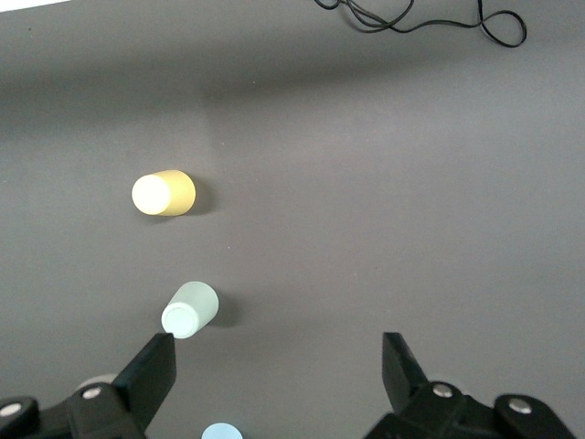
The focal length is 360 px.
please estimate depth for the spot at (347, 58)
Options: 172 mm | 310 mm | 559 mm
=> 559 mm
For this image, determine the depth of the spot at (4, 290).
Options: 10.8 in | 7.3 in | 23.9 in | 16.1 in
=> 23.9 in
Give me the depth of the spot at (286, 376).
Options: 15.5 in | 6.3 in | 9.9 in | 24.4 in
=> 24.4 in
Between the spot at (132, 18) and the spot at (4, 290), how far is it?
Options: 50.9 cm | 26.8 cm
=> 50.9 cm
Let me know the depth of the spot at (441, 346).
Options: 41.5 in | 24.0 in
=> 24.0 in
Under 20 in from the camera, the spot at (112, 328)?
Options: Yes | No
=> No
